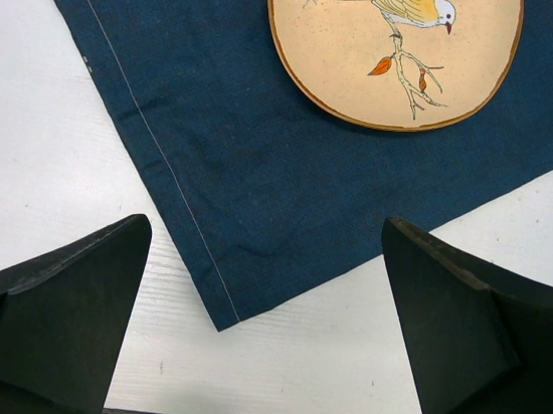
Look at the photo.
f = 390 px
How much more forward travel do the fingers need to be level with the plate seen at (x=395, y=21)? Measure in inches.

8.1 inches

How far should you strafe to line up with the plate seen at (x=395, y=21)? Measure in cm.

Right 9.4 centimeters

